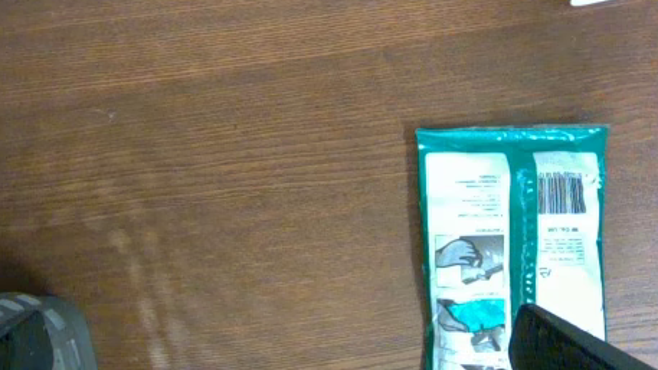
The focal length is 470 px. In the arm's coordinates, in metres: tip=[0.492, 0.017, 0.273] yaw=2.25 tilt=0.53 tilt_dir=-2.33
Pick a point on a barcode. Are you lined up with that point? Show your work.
Barcode: pixel (559, 183)
Spot straight below the gripper: (309, 234)
Offset right in the image ~ 0.187 m
Offset up in the image ~ 0.041 m
Image right, in the arm's axes = (cos(yaw), sin(yaw)) = (cos(2.25), sin(2.25)) = (-0.628, 0.778)
Image up, in the arm's axes = (-sin(yaw), cos(yaw)) = (-0.778, -0.628)
Move = offset right * image right + offset up * image up = 0.187 * (-0.628, 0.778) + 0.041 * (-0.778, -0.628) = (-0.149, 0.120) m
Target = tip + move = (0.492, 0.017) + (-0.149, 0.120) = (0.343, 0.137) m
Distance to move = sqrt((-0.149)**2 + 0.120**2) = 0.191 m
Lined up (within 0.02 m)? 0.191 >= 0.02, so no
